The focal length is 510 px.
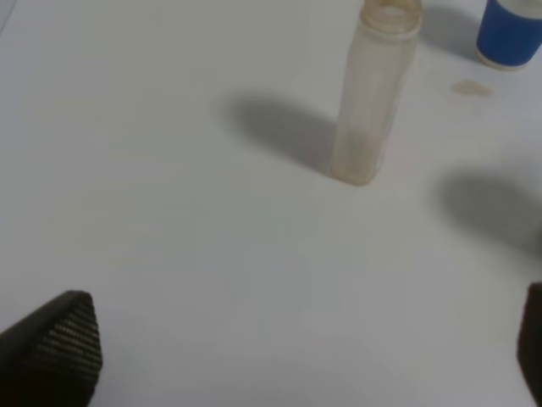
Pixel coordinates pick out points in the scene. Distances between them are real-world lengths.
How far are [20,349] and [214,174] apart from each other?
13.87 inches

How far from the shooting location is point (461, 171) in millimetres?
462

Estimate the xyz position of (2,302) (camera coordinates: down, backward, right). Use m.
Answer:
(0.066, -0.356, -0.188)

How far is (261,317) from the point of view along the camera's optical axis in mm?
361

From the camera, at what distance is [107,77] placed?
0.515 meters

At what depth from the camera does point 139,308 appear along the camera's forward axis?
1.180 ft

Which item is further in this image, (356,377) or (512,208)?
(512,208)

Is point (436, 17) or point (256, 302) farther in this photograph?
point (436, 17)

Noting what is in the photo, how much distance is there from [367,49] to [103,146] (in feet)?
0.801

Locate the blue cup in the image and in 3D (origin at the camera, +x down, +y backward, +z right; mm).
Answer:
[510,35], at (-170, -514, 233)

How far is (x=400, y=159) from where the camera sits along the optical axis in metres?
0.467

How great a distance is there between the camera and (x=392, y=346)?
35.4cm

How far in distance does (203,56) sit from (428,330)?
357 mm

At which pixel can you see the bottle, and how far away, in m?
(373,94), 0.374 m

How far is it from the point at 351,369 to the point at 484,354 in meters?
0.093

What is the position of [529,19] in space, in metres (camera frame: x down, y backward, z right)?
(-0.179, -0.494, 0.242)

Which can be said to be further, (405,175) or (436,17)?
(436,17)

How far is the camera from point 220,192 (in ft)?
1.414

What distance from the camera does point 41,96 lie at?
1.613ft
